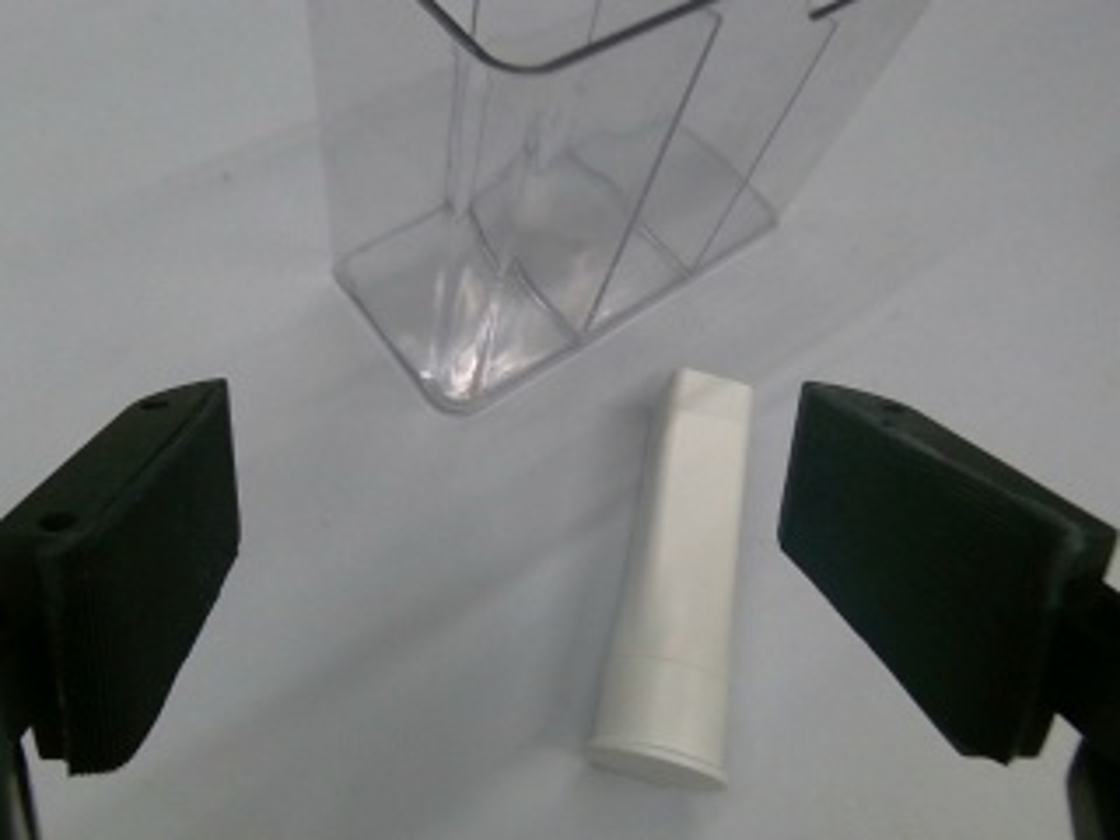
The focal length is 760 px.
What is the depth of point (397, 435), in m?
0.187
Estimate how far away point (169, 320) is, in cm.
19.8
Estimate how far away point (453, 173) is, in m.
0.131
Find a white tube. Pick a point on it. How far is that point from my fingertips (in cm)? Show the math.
Where the fingertips would meet: at (531, 464), depth ≈ 11.2 cm
White tube: at (680, 579), depth ≈ 15.6 cm
Forward = object depth - fingertip depth = 15.6 - 11.2 = 4.4 cm
Right of the fingertips ≈ 3.5 cm
Down from the fingertips ≈ 2.6 cm
Distance = sqrt(forward^2 + right^2 + down^2) = sqrt(4.4^2 + 3.5^2 + 2.6^2) = 6.2 cm
